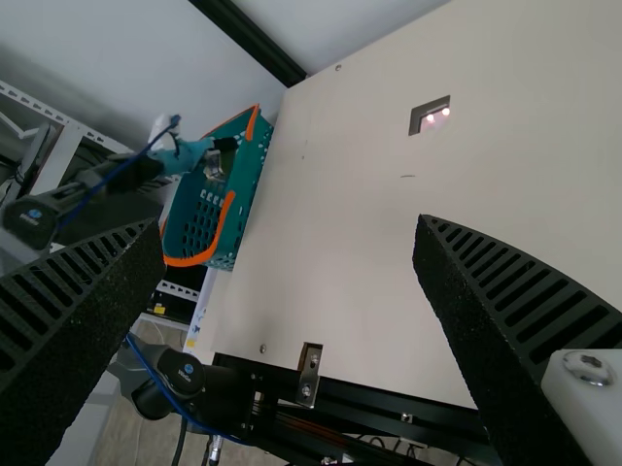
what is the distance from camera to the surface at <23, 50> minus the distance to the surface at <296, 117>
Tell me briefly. The surface at <23, 50> is 9 in farther back.
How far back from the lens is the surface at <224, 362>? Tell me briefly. Depth: 26 in.
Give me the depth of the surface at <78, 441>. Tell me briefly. Somewhere near 90 in.
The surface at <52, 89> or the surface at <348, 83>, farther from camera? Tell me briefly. Farther: the surface at <52, 89>
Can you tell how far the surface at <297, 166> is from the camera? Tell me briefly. It's about 29 in away.
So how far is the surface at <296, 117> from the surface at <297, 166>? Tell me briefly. They're about 6 in apart.
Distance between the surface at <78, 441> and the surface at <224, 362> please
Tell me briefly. Best guess: 91 in.
